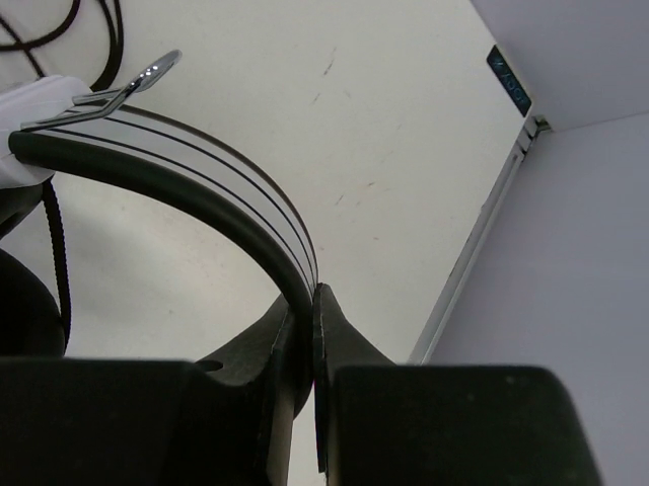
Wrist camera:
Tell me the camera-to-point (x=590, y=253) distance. 18.2 inches.
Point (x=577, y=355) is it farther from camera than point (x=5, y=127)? Yes.
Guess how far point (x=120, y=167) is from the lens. 3.3 inches.
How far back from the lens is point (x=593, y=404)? 14.9 inches.
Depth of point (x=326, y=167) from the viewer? 16.0 inches.
